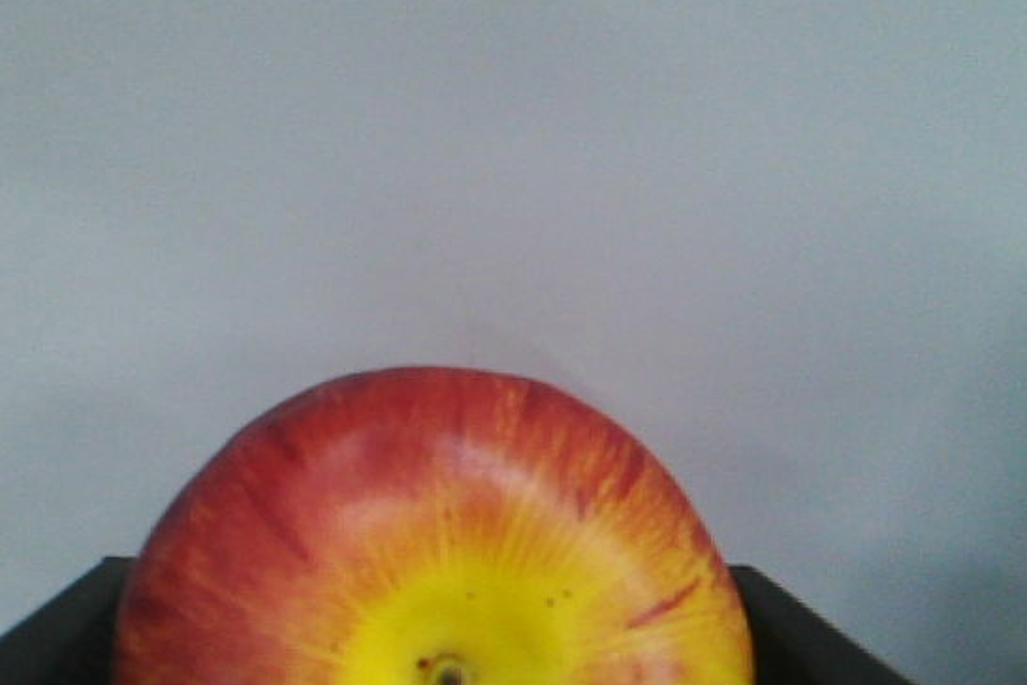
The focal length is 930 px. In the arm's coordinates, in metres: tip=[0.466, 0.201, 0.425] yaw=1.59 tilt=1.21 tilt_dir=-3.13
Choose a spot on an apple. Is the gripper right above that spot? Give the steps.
Apple: at (437, 614)
Where the gripper would land: (428, 625)
Error right in the picture ≈ 0.000 m
Error up in the picture ≈ -0.016 m
Picture right, in the arm's axes = (cos(yaw), sin(yaw)) = (cos(1.59), sin(1.59)) = (-0.019, 1.000)
Picture up, in the arm's axes = (-sin(yaw), cos(yaw)) = (-1.000, -0.019)
Move = error right · picture right + error up · picture up = 0.000 · (-0.019, 1.000) + (-0.016) · (-1.000, -0.019) = (0.016, 0.000) m
New position = tip + move = (0.466, 0.201) + (0.016, 0.000) = (0.482, 0.201) m
Distance to move = √(0.016² + 0.000²) = 0.016 m
Lined up (within 0.02 m)? 0.016 < 0.02, so yes
